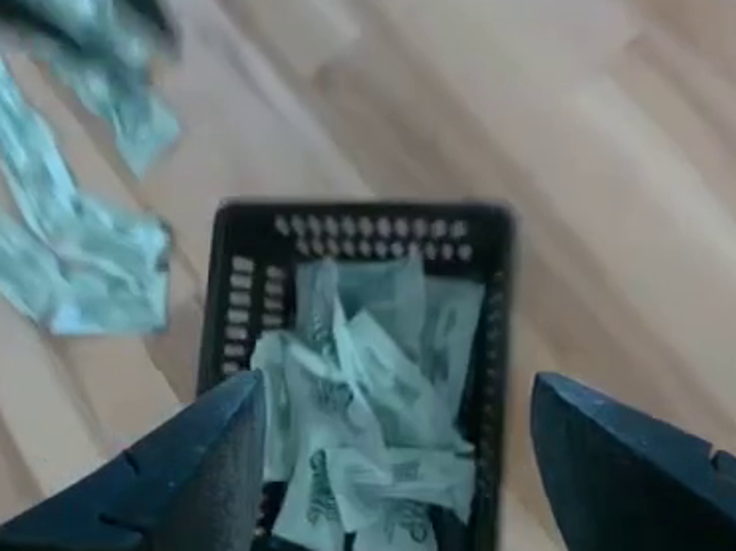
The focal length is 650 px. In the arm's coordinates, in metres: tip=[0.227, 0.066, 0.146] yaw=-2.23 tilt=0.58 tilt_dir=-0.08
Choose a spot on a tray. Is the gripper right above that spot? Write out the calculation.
Tray: at (368, 244)
Where the gripper would land: (496, 378)
Error right in the image ~ -0.051 m
Error up in the image ~ 0.051 m
Image right, in the arm's axes = (cos(yaw), sin(yaw)) = (cos(-2.23), sin(-2.23)) = (-0.612, -0.790)
Image up, in the arm's axes = (-sin(yaw), cos(yaw)) = (0.790, -0.612)
Move = error right * image right + error up * image up = -0.051 * (-0.612, -0.790) + 0.051 * (0.790, -0.612) = (0.072, 0.009) m
Target = tip + move = (0.227, 0.066) + (0.072, 0.009) = (0.299, 0.075) m
Length of the move = sqrt(0.072**2 + 0.009**2) = 0.073 m
Lined up (within 0.02 m)? 0.073 >= 0.02, so no
